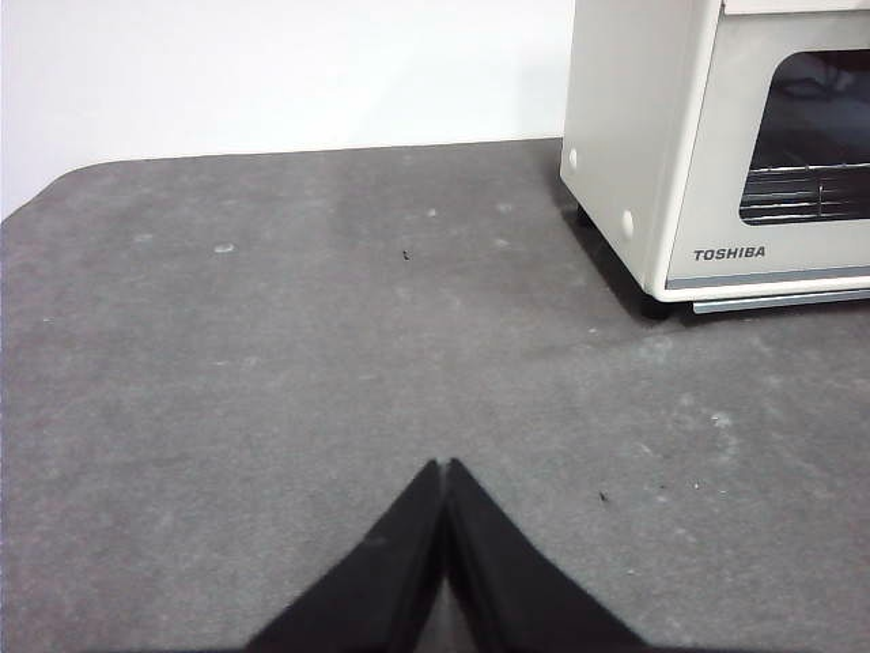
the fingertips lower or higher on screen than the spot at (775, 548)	Higher
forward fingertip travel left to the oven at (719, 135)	8.5 in
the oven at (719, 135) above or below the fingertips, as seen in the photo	Above
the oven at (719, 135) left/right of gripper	Right
